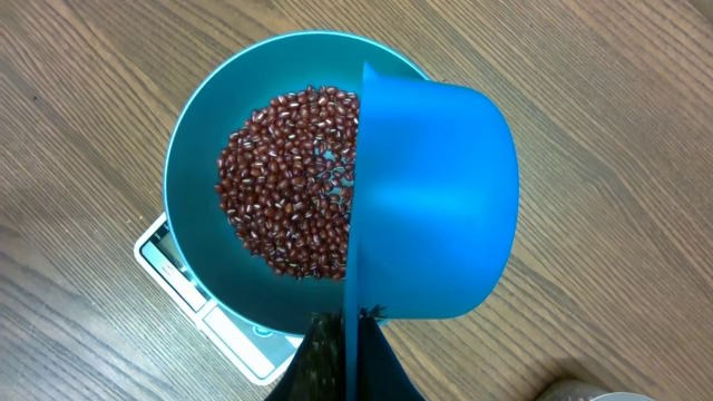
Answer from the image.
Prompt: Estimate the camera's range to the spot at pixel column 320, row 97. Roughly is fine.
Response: about 24 centimetres

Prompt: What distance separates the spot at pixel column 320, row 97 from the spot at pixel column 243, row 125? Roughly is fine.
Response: about 5 centimetres

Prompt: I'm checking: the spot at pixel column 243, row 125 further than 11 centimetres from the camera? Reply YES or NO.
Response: YES

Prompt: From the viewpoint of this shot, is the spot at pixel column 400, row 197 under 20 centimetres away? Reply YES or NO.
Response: YES

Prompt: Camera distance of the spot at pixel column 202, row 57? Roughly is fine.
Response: about 30 centimetres

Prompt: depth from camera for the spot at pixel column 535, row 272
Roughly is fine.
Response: about 30 centimetres

